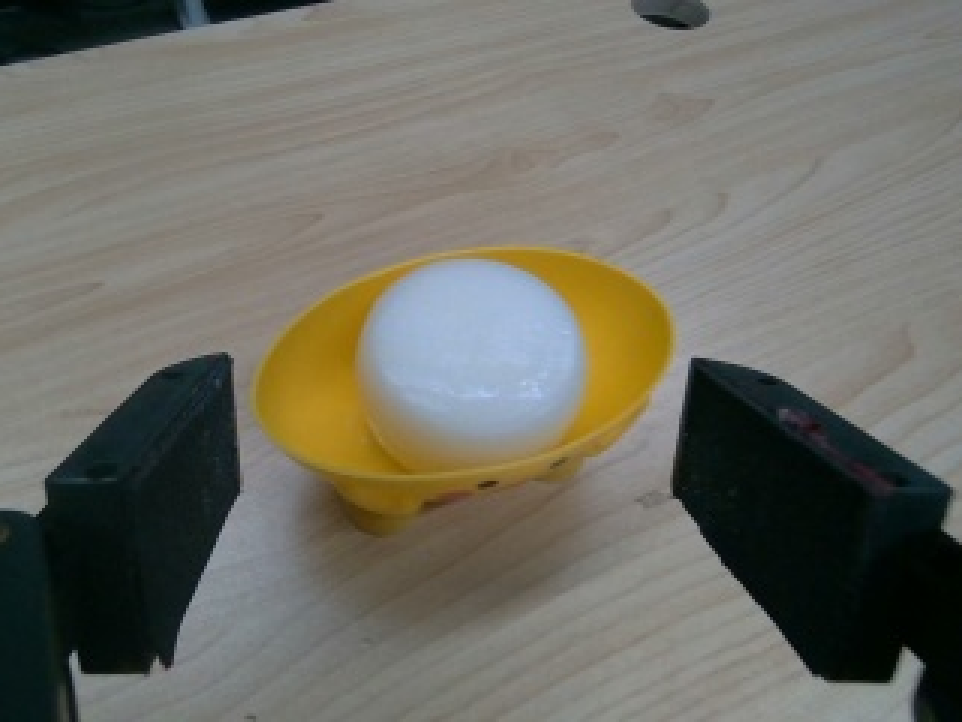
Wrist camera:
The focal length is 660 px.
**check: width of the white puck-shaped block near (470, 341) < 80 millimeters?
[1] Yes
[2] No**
1

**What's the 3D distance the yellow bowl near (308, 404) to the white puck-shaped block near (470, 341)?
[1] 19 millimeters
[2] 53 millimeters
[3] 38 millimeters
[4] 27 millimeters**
2

